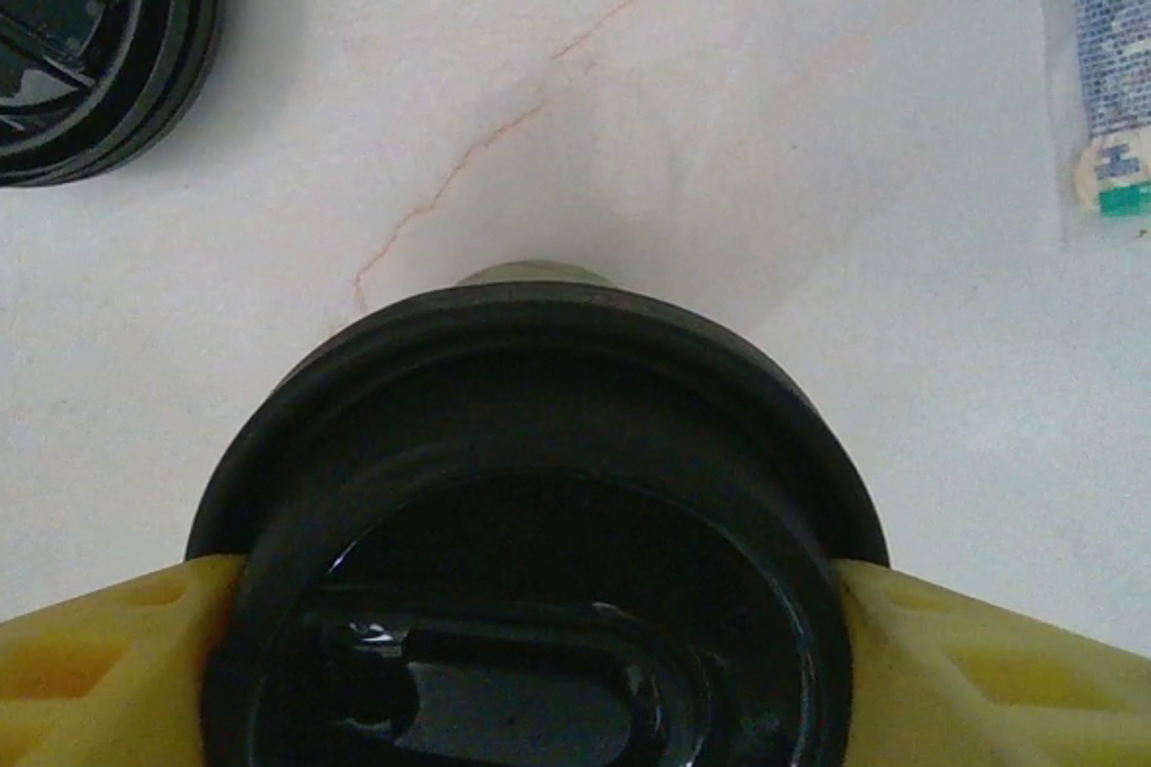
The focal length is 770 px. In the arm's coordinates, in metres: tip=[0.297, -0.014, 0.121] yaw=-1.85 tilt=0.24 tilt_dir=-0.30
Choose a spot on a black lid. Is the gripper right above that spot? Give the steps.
Black lid: at (540, 520)
Where the gripper would land: (537, 600)
Offset right in the picture ≈ 0.000 m
Offset up in the picture ≈ 0.018 m
Picture right, in the arm's axes = (cos(yaw), sin(yaw)) = (cos(-1.85), sin(-1.85)) = (-0.276, -0.961)
Picture up, in the arm's axes = (-sin(yaw), cos(yaw)) = (0.961, -0.276)
Move = offset right × picture right + offset up × picture up = 0.000 × (-0.276, -0.961) + 0.018 × (0.961, -0.276) = (0.017, -0.005) m
Goal = tip + move = (0.297, -0.014) + (0.017, -0.005) = (0.314, -0.019) m
Distance to move = √(0.017² + (-0.005)²) = 0.018 m
Lined up (within 0.02 m)? 0.018 < 0.02, so yes
